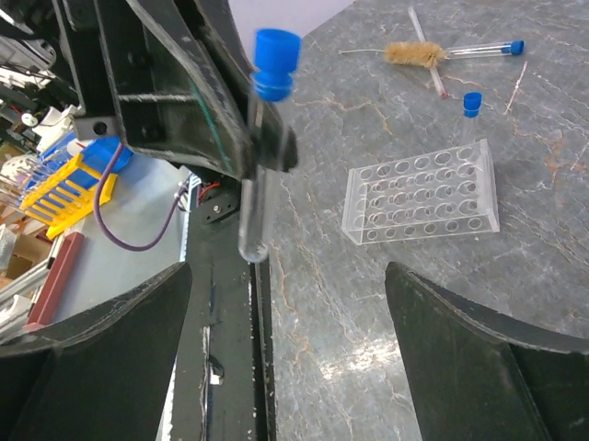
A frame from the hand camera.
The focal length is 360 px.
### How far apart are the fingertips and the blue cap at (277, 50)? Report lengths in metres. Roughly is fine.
I'd put it at 0.08 m.

